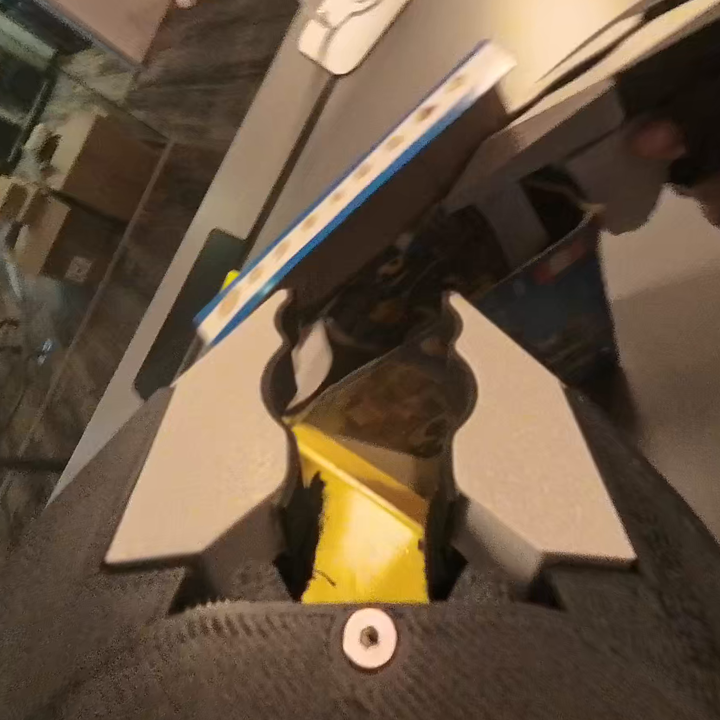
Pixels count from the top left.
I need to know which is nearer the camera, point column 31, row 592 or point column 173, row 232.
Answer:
point column 31, row 592
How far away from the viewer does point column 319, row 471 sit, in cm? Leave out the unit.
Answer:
38.0
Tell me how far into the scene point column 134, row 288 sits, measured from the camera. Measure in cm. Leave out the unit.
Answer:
236.3
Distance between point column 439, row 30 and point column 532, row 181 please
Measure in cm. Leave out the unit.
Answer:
38.6
